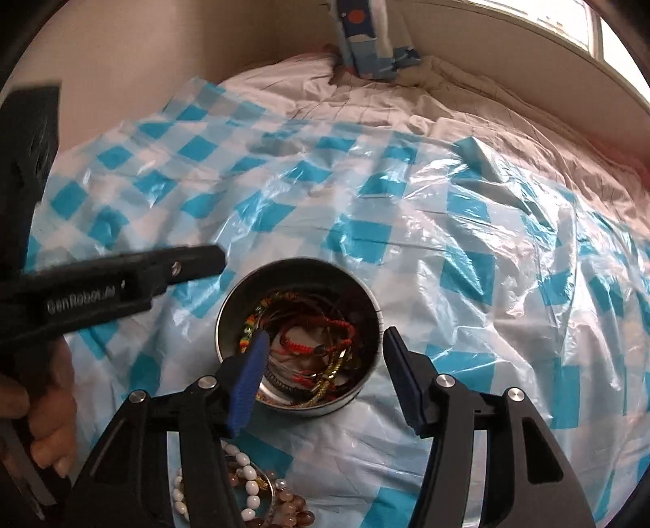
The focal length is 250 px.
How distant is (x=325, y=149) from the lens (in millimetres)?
378

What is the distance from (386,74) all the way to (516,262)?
75.0 cm

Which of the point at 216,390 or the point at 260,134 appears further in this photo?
the point at 260,134

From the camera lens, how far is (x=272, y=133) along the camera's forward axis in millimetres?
417

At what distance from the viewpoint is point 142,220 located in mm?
267

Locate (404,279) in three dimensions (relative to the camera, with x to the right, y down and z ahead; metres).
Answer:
(0.066, 0.006, 0.204)

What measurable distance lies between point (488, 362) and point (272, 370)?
15.2 centimetres

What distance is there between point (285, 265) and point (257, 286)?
24mm

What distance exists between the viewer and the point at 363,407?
0.144 m

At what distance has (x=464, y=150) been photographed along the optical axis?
1.129 ft

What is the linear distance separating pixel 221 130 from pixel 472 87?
2.608ft

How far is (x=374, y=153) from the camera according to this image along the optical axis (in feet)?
1.210

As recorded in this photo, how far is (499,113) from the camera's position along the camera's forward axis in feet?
1.552

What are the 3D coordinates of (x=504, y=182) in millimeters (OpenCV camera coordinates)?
(271, -138, 292)

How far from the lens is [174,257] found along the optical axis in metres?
0.101

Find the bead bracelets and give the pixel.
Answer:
(252,492)

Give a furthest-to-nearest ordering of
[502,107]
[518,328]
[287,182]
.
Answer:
[502,107] → [287,182] → [518,328]

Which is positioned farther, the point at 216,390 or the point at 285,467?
the point at 285,467
